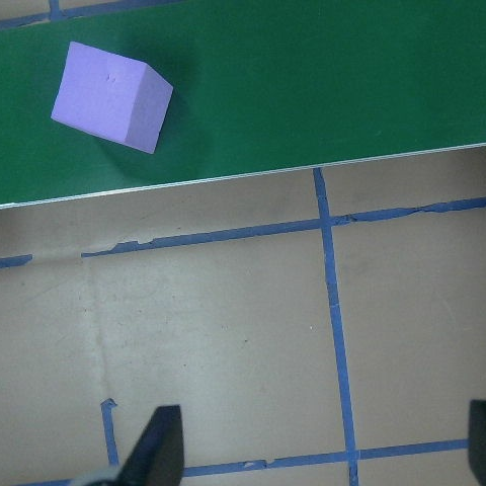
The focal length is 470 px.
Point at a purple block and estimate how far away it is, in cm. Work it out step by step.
Pixel: (111, 95)
Opposite edges: (99, 138), (125, 57)
Size in the image = √((125 − 99)² + (138 − 57)²) = 85 px
True size ≈ 6.3 cm
Distance from the camera = focal length × true size ÷ size in the image = 470 × 6.3 ÷ 85 = 34.8 cm
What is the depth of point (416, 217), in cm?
47.3
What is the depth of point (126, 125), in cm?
35.4
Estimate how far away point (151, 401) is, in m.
0.49
